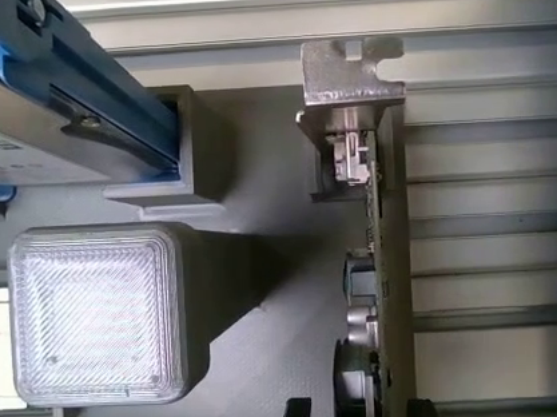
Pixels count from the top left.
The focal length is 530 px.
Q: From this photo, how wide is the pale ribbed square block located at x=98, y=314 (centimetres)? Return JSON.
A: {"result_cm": 2.7}
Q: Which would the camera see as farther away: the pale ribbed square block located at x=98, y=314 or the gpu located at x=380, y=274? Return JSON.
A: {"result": "gpu"}
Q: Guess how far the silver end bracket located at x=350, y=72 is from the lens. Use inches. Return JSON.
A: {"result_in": 3.9}
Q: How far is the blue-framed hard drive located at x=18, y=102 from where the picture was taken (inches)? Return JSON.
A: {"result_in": 4.3}
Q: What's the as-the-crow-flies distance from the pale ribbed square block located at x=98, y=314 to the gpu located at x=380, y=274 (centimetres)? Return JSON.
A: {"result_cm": 8.1}
